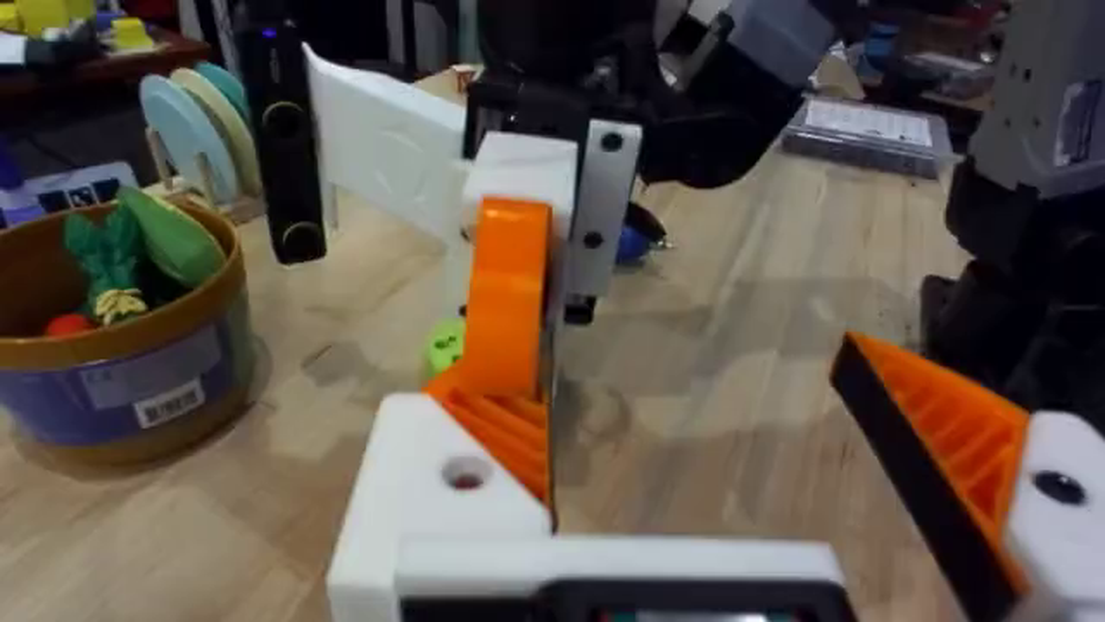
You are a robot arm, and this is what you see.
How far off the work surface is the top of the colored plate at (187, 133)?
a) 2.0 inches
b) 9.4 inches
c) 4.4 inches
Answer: c
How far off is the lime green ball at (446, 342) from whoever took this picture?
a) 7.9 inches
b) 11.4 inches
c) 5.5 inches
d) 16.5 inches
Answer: d
